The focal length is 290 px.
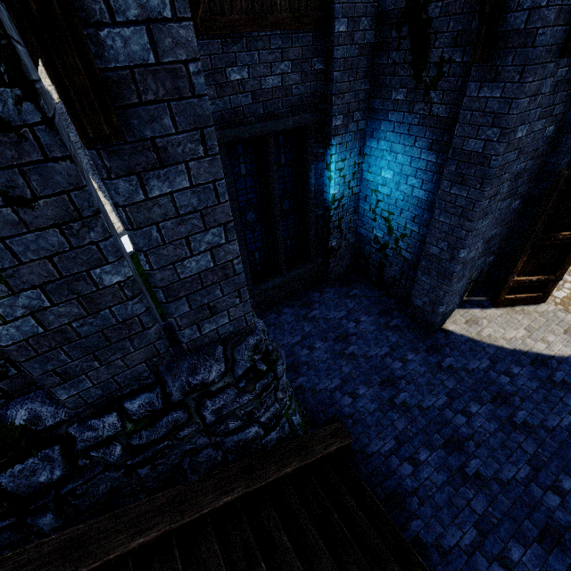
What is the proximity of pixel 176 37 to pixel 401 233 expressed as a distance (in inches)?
249

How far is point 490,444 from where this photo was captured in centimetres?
506

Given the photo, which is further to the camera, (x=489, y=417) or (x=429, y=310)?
(x=429, y=310)

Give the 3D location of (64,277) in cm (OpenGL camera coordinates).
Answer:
(-157, 5, -202)

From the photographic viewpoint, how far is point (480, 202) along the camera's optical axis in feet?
16.1

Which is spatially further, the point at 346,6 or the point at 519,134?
the point at 346,6

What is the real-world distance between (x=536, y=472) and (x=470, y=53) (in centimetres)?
681

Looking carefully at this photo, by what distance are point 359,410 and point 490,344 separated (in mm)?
3631

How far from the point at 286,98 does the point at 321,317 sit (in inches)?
200

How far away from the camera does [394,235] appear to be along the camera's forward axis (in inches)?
283

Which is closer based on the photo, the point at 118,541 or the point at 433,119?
the point at 118,541

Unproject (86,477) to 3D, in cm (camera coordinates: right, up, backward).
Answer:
(-192, -185, -275)

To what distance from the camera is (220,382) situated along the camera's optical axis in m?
3.21

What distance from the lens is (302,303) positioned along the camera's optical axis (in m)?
8.20

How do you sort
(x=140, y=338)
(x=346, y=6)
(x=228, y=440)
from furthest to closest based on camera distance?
1. (x=346, y=6)
2. (x=228, y=440)
3. (x=140, y=338)

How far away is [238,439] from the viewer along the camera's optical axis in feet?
12.2

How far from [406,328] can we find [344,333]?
155cm

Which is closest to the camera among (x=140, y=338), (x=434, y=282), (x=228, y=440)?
(x=140, y=338)

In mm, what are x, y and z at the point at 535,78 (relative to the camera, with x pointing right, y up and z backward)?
(3407, 2812, -3887)

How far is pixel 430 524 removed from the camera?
14.1 ft

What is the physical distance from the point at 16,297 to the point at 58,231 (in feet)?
1.81

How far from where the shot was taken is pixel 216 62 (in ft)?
15.1

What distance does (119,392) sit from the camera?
279cm
